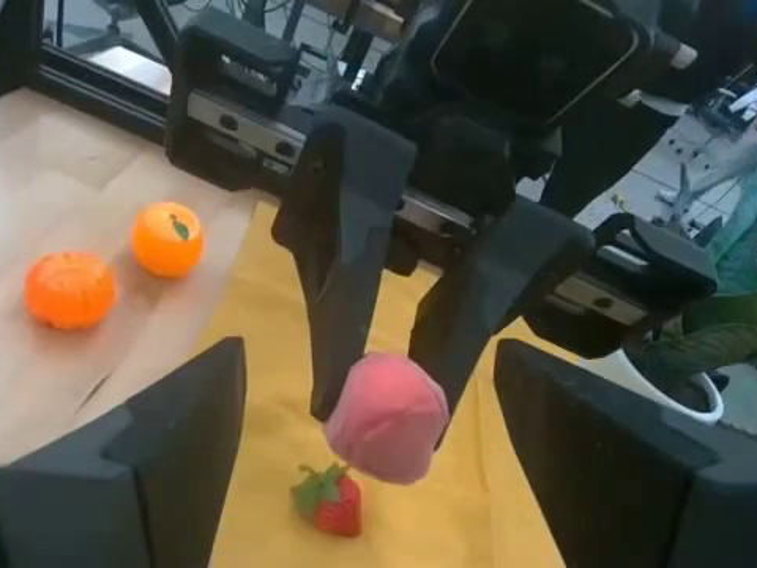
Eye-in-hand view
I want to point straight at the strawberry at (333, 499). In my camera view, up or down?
down
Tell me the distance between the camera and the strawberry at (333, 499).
27.5 centimeters
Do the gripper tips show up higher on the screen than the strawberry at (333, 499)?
yes
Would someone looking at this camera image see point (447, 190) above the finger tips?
yes
